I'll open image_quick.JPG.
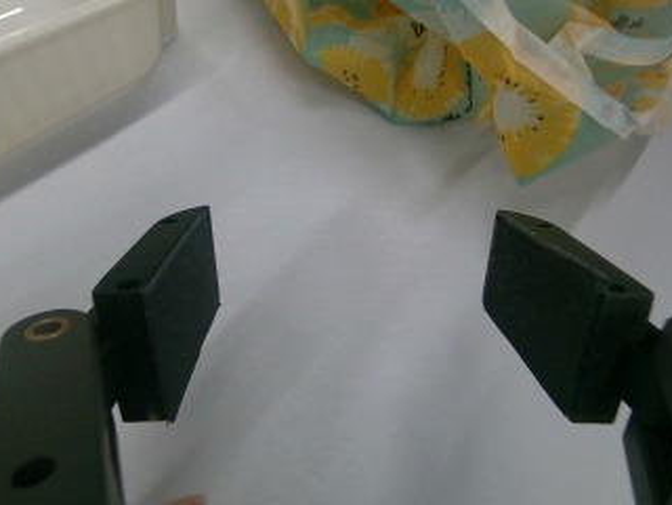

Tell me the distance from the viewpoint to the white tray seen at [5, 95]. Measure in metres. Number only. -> 0.127
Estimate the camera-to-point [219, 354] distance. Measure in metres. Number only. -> 0.135
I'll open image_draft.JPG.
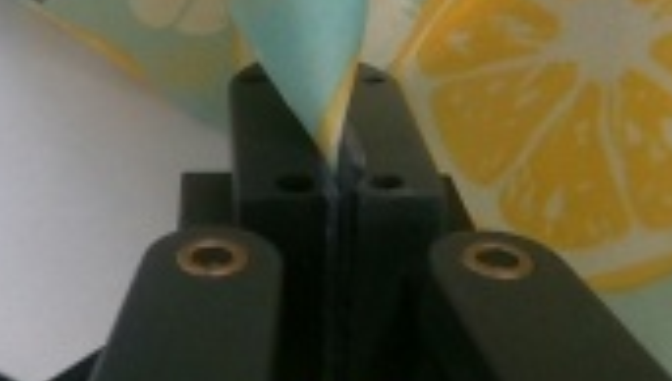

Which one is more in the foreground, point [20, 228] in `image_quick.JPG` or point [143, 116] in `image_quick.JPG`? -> point [20, 228] in `image_quick.JPG`
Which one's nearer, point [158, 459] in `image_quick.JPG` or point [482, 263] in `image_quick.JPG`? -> point [158, 459] in `image_quick.JPG`
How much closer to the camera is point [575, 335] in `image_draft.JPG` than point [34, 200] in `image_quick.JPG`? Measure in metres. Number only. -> 0.072
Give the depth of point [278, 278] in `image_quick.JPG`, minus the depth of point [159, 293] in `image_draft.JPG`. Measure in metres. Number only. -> 0.076
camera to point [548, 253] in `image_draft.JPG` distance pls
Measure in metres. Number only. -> 0.083
